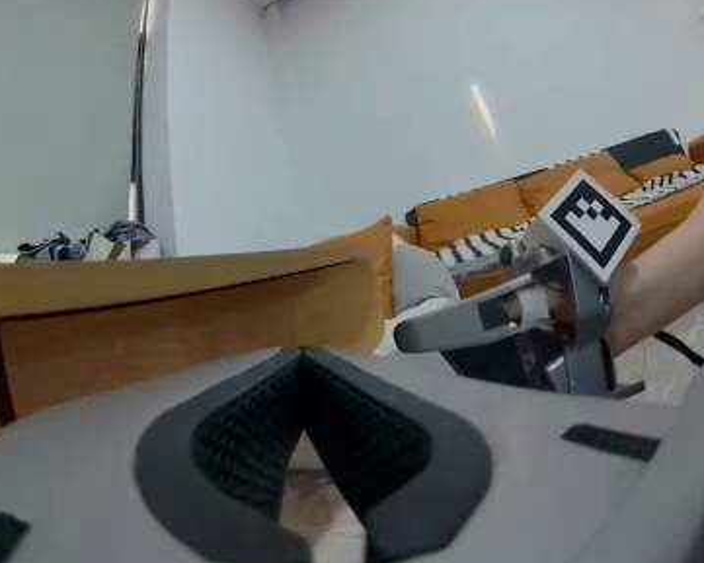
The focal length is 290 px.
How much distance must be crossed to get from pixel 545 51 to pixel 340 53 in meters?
1.32

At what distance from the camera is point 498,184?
139.6cm

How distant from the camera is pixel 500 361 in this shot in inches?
9.24

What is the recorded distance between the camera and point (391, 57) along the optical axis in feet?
5.04

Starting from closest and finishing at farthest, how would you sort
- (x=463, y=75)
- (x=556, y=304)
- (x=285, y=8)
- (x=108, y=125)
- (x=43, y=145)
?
(x=556, y=304)
(x=43, y=145)
(x=108, y=125)
(x=463, y=75)
(x=285, y=8)

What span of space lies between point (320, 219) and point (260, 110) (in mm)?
819

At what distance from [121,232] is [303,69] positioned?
172.1 centimetres

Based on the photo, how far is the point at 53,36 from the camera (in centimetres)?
54.4

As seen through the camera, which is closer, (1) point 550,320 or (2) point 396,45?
(1) point 550,320

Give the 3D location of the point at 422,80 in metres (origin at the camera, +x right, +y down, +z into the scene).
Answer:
(0.474, -1.180, 1.513)

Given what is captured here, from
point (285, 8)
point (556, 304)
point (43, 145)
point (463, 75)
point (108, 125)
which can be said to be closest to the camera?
point (556, 304)

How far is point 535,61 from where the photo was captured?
128.1 centimetres

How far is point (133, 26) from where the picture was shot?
89.6 centimetres

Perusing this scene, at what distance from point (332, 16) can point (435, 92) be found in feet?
3.38

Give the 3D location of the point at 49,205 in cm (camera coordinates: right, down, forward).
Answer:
(-105.1, -20.2, 68.4)

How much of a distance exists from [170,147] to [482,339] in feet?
4.14

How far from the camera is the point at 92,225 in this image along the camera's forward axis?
85.0cm

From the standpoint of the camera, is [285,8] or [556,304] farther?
[285,8]

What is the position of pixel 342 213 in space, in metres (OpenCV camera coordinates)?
(-0.055, -0.422, 1.806)

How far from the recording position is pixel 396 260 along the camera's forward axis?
2.719 ft

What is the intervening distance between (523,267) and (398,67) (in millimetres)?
1860

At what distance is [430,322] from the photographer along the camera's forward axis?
21.9 centimetres

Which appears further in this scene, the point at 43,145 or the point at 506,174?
the point at 506,174
